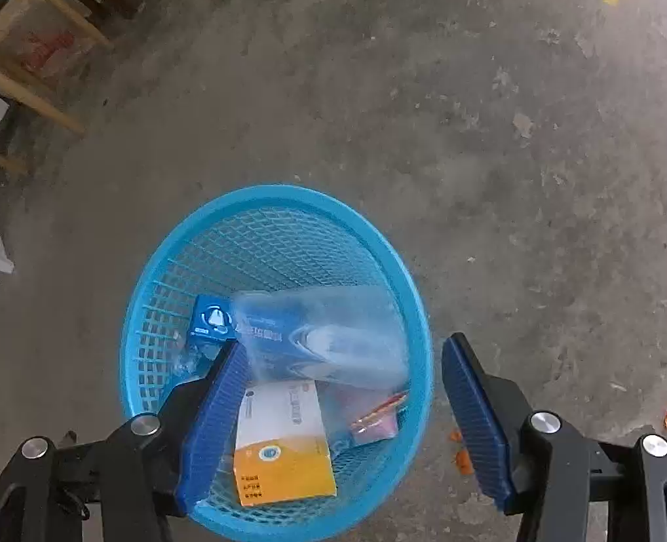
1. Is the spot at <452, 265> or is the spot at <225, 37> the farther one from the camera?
the spot at <225, 37>
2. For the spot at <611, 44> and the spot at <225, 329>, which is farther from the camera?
the spot at <611, 44>
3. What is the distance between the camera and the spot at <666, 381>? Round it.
29 cm
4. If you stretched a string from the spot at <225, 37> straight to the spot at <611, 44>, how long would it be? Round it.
68 cm
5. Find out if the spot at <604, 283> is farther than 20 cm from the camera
yep
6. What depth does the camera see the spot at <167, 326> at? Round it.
32 cm
